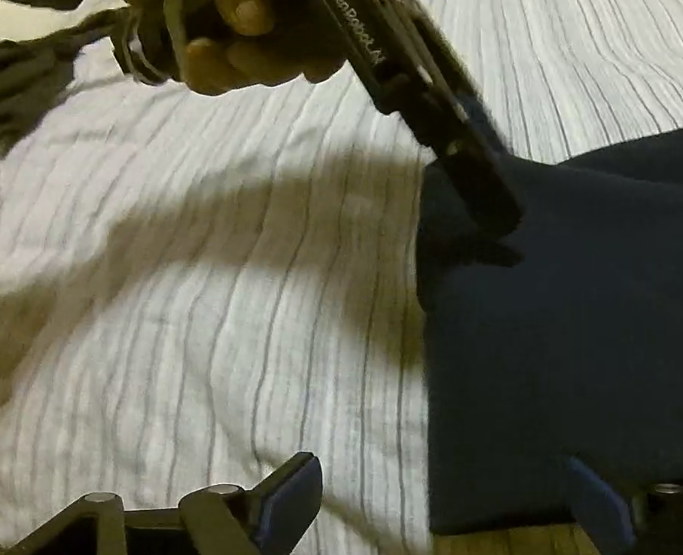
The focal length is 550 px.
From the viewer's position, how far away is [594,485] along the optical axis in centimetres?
9.4

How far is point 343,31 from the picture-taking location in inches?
6.69

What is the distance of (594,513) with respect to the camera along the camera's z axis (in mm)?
92

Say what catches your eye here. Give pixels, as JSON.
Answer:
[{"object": "striped bed", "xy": [176, 287]}]

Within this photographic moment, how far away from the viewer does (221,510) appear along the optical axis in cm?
8.7
